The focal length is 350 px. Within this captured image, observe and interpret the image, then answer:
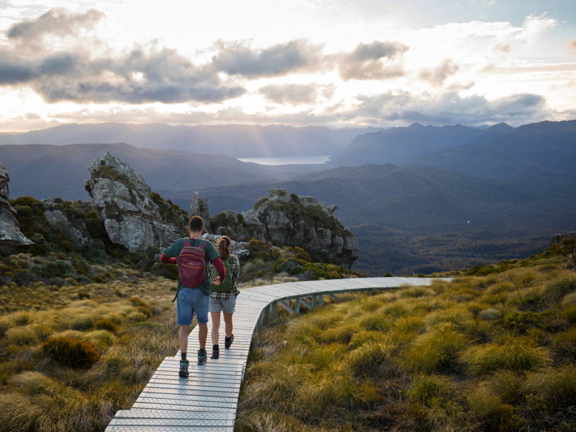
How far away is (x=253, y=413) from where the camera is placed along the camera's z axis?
6.05 meters

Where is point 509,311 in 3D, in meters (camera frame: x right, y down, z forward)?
(5.90, 2.55, 9.44)

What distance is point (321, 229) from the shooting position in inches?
2126

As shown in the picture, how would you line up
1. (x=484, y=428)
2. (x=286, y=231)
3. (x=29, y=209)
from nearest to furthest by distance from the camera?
(x=484, y=428)
(x=29, y=209)
(x=286, y=231)

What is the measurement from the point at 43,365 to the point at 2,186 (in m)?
22.3

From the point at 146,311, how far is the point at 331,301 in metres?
9.03

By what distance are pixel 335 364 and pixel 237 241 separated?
35117mm

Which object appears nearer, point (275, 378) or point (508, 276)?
point (275, 378)

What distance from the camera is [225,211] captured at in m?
46.3

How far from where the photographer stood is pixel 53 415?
5.99 m

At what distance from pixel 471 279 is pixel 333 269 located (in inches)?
520

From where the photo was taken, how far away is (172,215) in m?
39.0

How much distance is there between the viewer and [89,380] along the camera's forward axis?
767cm

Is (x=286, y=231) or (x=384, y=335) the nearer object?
(x=384, y=335)

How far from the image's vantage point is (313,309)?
1627cm

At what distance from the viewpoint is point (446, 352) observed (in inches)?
309

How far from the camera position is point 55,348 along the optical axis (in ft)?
28.8

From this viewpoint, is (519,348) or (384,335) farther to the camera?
(384,335)

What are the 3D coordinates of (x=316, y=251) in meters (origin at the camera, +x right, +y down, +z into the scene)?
(4.27, 5.23, 52.91)

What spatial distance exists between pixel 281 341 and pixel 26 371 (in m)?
5.96

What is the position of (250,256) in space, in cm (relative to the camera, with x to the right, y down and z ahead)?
(-346, 368, 3241)

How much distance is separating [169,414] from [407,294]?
11947 millimetres

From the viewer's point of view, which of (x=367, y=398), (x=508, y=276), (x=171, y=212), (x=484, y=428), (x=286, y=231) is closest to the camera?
(x=484, y=428)
